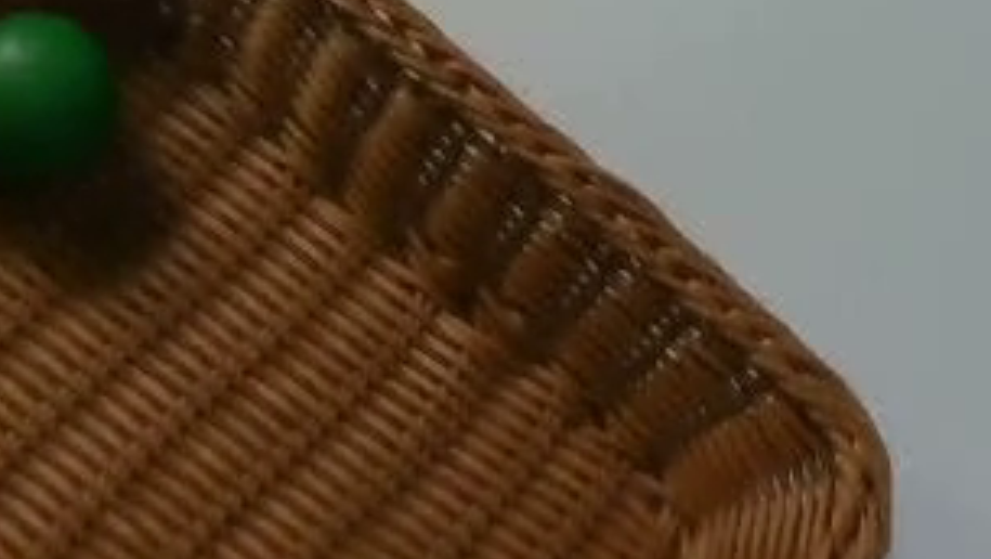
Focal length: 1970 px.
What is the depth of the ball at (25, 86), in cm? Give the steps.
Physical size: about 4.3 cm
Opposite edges: (2, 17), (56, 177)
Apparent size = sqrt((56 - 2)^2 + (177 - 17)^2) = 169 px
Depth = focal length * physical size / apparent size = 1970 * 4.3 / 169 = 50.1 cm
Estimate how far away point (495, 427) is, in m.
0.54
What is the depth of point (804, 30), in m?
0.64
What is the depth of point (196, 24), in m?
0.56
